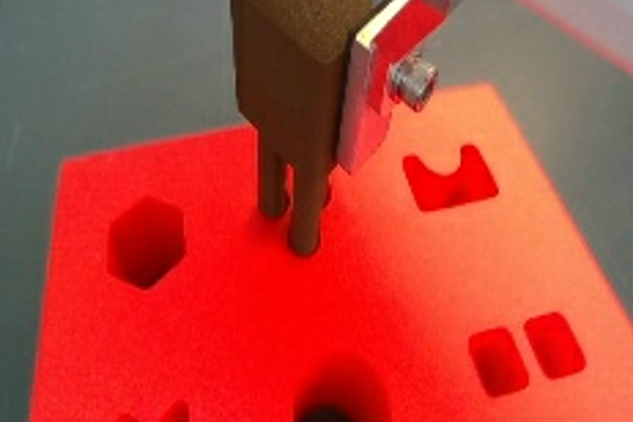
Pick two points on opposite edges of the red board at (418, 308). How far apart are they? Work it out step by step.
Real size ≈ 23.3 cm
Edge pixels: (45, 308), (620, 308)
Size in the image = 620 - 45 = 575 px
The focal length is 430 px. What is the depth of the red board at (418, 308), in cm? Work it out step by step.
Distance from the camera = focal length * real size / size in the image = 430 * 23.3 / 575 = 17.4 cm
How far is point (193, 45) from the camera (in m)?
0.33
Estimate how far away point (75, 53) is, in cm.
32.3
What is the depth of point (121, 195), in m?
0.20
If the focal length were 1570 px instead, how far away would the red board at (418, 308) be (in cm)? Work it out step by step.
Distance from the camera = focal length * real size / size in the image = 1570 * 23.3 / 575 = 63.6 cm
